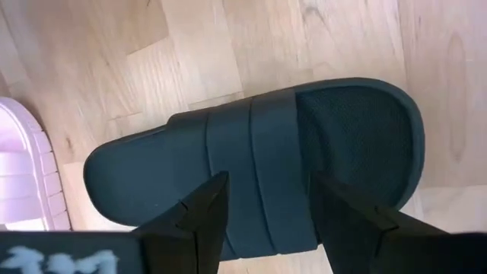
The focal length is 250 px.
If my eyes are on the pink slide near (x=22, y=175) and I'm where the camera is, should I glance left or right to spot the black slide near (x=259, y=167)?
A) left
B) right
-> B
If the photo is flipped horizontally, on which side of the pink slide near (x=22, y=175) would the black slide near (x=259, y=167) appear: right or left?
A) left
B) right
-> A
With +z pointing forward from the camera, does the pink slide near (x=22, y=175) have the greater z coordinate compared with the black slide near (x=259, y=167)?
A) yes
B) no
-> A
